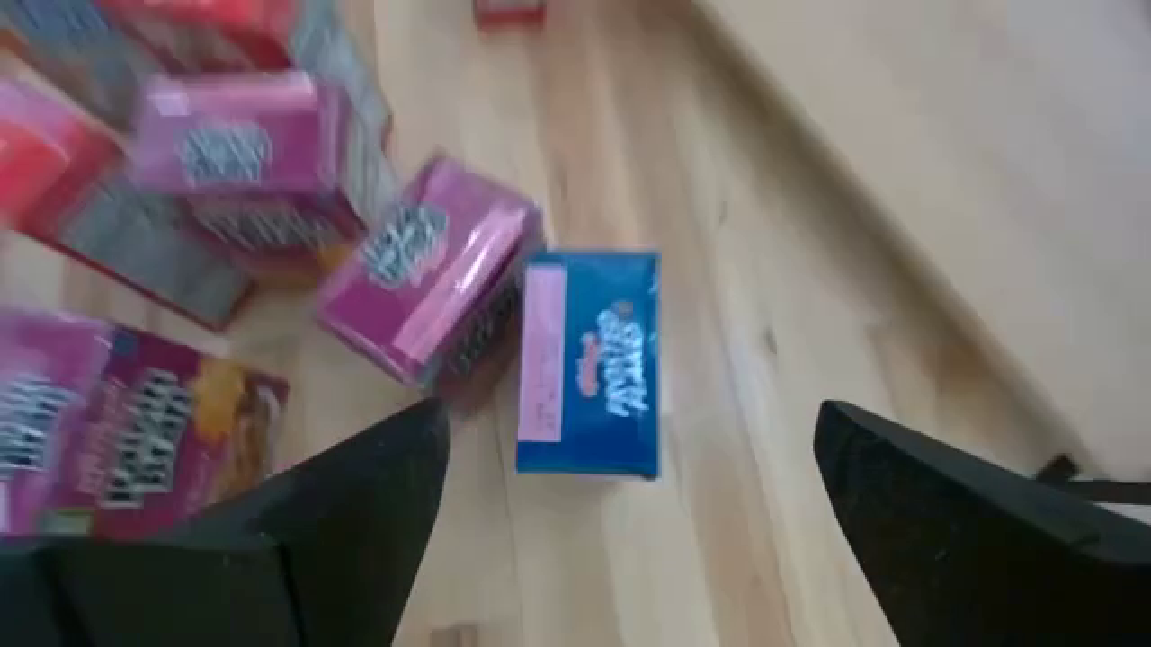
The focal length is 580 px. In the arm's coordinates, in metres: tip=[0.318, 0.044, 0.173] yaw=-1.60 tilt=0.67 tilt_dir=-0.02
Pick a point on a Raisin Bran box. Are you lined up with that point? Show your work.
Raisin Bran box: at (588, 365)
Going straight down, the gripper lands at: (616, 456)
Gap right in the picture ≈ -0.008 m
Gap up in the picture ≈ 0.027 m
Picture right, in the arm's axes = (cos(yaw), sin(yaw)) = (cos(-1.60), sin(-1.60)) = (-0.029, -1.000)
Picture up, in the arm's axes = (-sin(yaw), cos(yaw)) = (1.000, -0.029)
Move = gap right × picture right + gap up × picture up = -0.008 × (-0.029, -1.000) + 0.027 × (1.000, -0.029) = (0.027, 0.007) m
New position = tip + move = (0.318, 0.044) + (0.027, 0.007) = (0.345, 0.051) m
Length of the move = √(0.027² + 0.007²) = 0.028 m
Lined up (within 0.02 m)? 0.028 ≥ 0.02, so no
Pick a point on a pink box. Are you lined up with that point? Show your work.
Pink box: at (421, 297)
Going straight down, the gripper lands at: (616, 456)
Gap right in the picture ≈ -0.058 m
Gap up in the picture ≈ 0.045 m
Picture right, in the arm's axes = (cos(yaw), sin(yaw)) = (cos(-1.60), sin(-1.60)) = (-0.029, -1.000)
Picture up, in the arm's axes = (-sin(yaw), cos(yaw)) = (1.000, -0.029)
Move = gap right × picture right + gap up × picture up = -0.058 × (-0.029, -1.000) + 0.045 × (1.000, -0.029) = (0.047, 0.057) m
New position = tip + move = (0.318, 0.044) + (0.047, 0.057) = (0.365, 0.101) m
Length of the move = √(0.047² + 0.057²) = 0.074 m
Lined up (within 0.02 m)? 0.074 ≥ 0.02, so no
